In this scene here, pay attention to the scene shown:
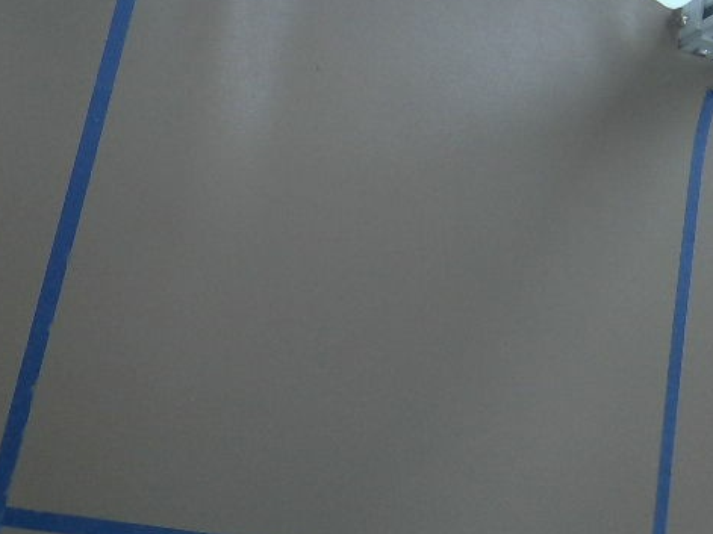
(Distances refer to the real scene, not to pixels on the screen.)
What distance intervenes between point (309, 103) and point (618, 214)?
0.221m

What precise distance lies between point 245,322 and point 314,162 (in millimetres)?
104

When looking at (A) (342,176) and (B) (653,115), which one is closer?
(A) (342,176)

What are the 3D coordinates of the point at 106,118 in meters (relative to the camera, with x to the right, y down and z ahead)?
(-0.142, -0.084, 0.395)

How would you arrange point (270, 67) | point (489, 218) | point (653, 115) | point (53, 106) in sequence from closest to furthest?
point (53, 106)
point (270, 67)
point (489, 218)
point (653, 115)

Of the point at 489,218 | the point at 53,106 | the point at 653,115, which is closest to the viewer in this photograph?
the point at 53,106

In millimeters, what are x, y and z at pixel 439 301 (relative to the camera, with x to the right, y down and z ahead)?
(52, 21, 439)

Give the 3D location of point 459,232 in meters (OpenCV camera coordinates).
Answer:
(0.065, -0.022, 0.446)

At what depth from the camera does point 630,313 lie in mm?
475

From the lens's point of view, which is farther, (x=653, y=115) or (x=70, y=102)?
(x=653, y=115)

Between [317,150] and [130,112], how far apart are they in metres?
0.110

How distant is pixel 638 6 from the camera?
0.492 meters

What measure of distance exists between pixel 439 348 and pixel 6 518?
256mm

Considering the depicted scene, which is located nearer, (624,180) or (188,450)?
(188,450)

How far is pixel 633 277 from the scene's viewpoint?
0.477 m

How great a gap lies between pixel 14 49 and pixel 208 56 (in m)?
0.106

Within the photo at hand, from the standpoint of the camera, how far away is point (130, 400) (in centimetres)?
38.8

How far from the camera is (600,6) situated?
48.5 cm

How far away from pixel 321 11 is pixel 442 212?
14.7cm

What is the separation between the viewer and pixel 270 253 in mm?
414

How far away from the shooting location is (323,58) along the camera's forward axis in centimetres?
43.1

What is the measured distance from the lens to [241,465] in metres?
0.401

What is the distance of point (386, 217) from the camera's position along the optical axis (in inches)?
17.10
